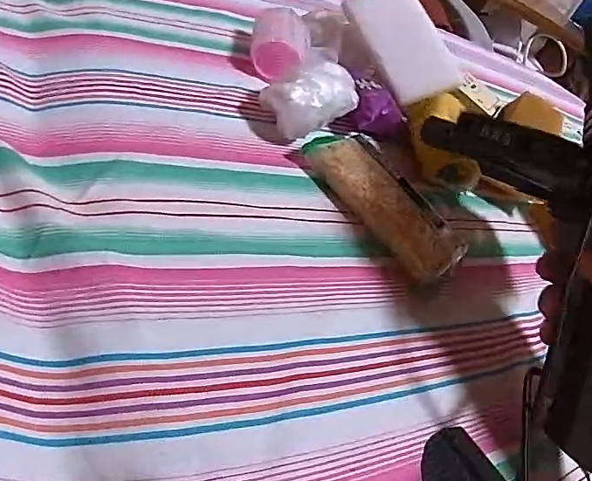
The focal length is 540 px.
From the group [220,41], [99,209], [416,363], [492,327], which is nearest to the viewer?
[99,209]

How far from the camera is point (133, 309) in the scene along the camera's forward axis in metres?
0.201

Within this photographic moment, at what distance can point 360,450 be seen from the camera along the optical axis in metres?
0.209

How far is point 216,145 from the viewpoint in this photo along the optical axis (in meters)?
0.289

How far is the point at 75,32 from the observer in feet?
0.991

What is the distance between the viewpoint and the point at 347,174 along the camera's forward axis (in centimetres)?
30.1

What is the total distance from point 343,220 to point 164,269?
0.115 metres

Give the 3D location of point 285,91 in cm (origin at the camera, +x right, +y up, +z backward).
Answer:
(-0.4, 8.6, -30.1)

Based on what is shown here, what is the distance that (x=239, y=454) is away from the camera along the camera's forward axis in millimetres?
185

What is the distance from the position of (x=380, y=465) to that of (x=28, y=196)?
189mm

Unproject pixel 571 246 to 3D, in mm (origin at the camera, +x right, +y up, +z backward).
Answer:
(141, -1, -248)

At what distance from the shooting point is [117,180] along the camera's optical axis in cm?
24.0

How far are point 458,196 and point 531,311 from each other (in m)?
0.098

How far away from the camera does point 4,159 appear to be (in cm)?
21.5

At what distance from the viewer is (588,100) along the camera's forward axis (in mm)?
229

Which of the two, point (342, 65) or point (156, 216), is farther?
point (342, 65)

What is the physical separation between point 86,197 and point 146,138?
5.6 centimetres

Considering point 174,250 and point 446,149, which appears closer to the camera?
point 174,250

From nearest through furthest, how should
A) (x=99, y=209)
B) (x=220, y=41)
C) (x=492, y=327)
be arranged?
(x=99, y=209)
(x=492, y=327)
(x=220, y=41)

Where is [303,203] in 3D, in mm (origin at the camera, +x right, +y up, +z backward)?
(4, 20, -290)

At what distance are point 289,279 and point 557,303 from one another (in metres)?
0.138

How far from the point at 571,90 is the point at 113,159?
6.432 ft

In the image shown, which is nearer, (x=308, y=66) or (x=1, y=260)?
(x=1, y=260)
